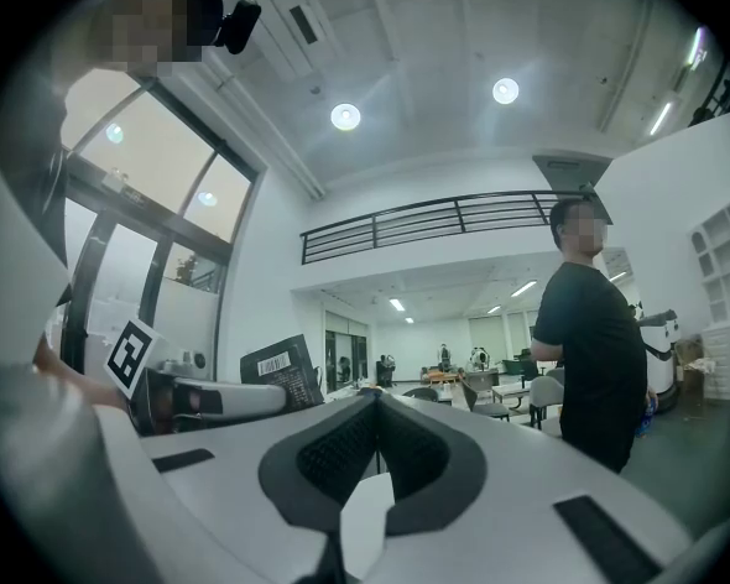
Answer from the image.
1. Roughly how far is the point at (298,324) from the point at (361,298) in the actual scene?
1.92 m or so.
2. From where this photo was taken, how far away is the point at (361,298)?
Depth: 5.10 m.
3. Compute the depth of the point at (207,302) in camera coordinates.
Looks like 2.43 m.
